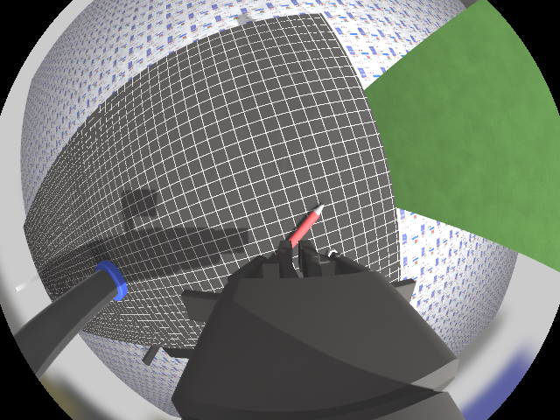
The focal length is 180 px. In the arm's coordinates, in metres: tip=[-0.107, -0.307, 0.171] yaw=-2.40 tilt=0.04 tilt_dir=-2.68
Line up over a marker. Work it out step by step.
Marker: pixel (305, 226)
Where the gripper would land: (287, 223)
Error right in the image ≈ 0.023 m
Error up in the image ≈ -0.001 m
Image right, in the arm's axes = (cos(yaw), sin(yaw)) = (cos(-2.40), sin(-2.40)) = (-0.737, -0.675)
Image up, in the arm's axes = (-sin(yaw), cos(yaw)) = (0.675, -0.737)
Move = error right · image right + error up · image up = 0.023 · (-0.737, -0.675) + (-0.001) · (0.675, -0.737) = (-0.018, -0.015) m
Goal = tip + move = (-0.107, -0.307) + (-0.018, -0.015) = (-0.125, -0.322) m
Length of the move = √((-0.018)² + (-0.015)²) = 0.023 m
Already lined up (within 0.02 m)? 0.023 ≥ 0.02, so no
